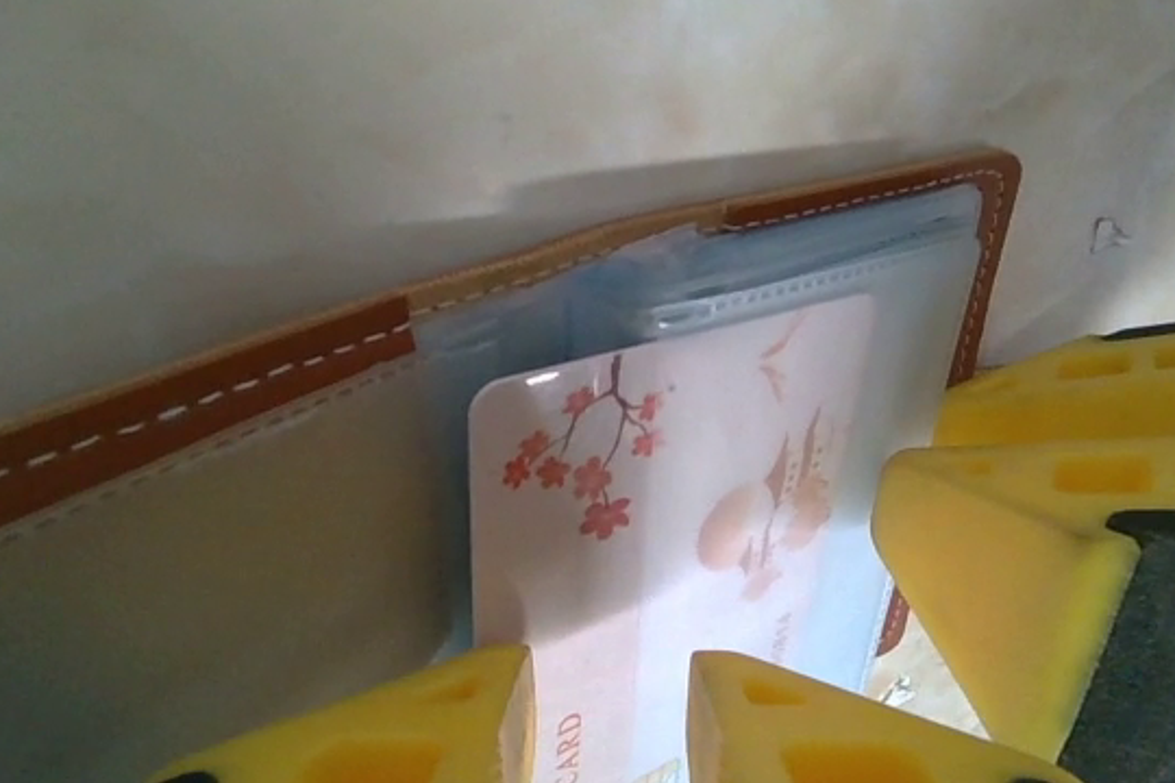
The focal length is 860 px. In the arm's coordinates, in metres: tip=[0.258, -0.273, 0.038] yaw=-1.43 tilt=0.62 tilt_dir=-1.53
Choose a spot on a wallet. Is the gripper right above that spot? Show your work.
Wallet: at (207, 549)
Spot straight below the gripper: (571, 642)
Error right in the image ≈ -0.033 m
Error up in the image ≈ 0.021 m
Image right, in the arm's axes = (cos(yaw), sin(yaw)) = (cos(-1.43), sin(-1.43)) = (0.140, -0.990)
Image up, in the arm's axes = (-sin(yaw), cos(yaw)) = (0.990, 0.140)
Move = error right × image right + error up × image up = -0.033 × (0.140, -0.990) + 0.021 × (0.990, 0.140) = (0.016, 0.036) m
New position = tip + move = (0.258, -0.273) + (0.016, 0.036) = (0.274, -0.237) m
Length of the move = √(0.016² + 0.036²) = 0.039 m
Lined up (within 0.02 m)? 0.039 ≥ 0.02, so no
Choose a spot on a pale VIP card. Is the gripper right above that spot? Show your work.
Pale VIP card: at (651, 505)
Spot straight below the gripper: (571, 642)
Error right in the image ≈ 0.011 m
Error up in the image ≈ 0.015 m
Image right, in the arm's axes = (cos(yaw), sin(yaw)) = (cos(-1.43), sin(-1.43)) = (0.140, -0.990)
Image up, in the arm's axes = (-sin(yaw), cos(yaw)) = (0.990, 0.140)
Move = error right × image right + error up × image up = 0.011 × (0.140, -0.990) + 0.015 × (0.990, 0.140) = (0.016, -0.009) m
New position = tip + move = (0.258, -0.273) + (0.016, -0.009) = (0.274, -0.282) m
Length of the move = √(0.016² + (-0.009)²) = 0.018 m
Lined up (within 0.02 m)? 0.018 < 0.02, so yes
